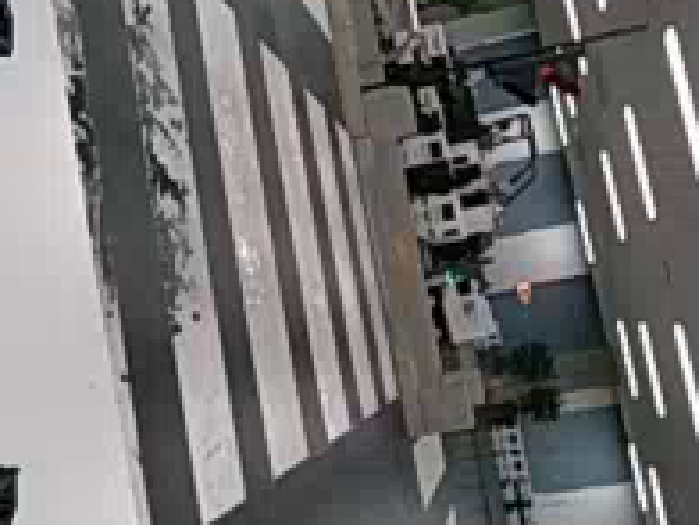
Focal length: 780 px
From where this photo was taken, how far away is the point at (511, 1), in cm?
1399 centimetres

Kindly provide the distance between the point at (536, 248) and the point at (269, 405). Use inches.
457 inches

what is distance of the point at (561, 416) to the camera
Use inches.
560 inches

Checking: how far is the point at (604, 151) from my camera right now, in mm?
10443 millimetres

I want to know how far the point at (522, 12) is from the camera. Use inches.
550 inches

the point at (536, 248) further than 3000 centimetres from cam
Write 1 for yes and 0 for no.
0

